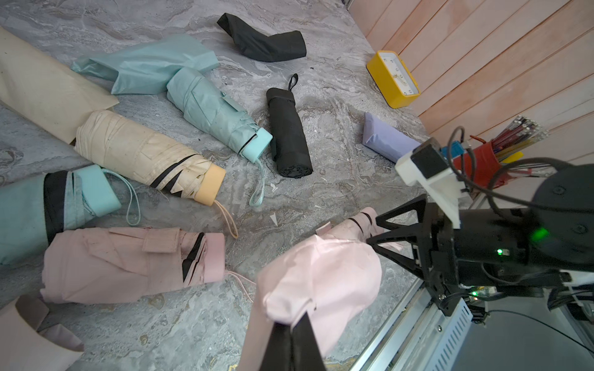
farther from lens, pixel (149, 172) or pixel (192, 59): pixel (192, 59)
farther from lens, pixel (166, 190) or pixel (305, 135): pixel (305, 135)
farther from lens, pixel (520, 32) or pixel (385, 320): pixel (520, 32)
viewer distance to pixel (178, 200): 27.2 centimetres
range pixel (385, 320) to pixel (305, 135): 32.4 centimetres
